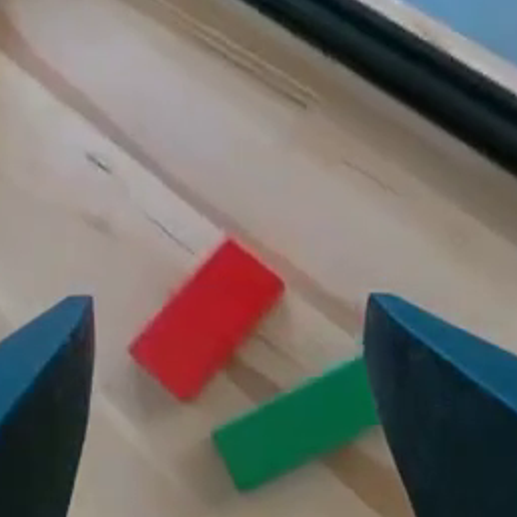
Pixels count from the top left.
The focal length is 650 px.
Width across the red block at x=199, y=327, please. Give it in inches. It measures about 1.2in.
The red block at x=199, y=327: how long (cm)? 5.9cm.
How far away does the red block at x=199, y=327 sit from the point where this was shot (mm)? It's roughly 253mm from the lens.
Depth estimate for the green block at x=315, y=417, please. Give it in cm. That's 23.5cm.
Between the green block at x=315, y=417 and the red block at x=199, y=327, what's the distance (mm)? Roughly 54mm.
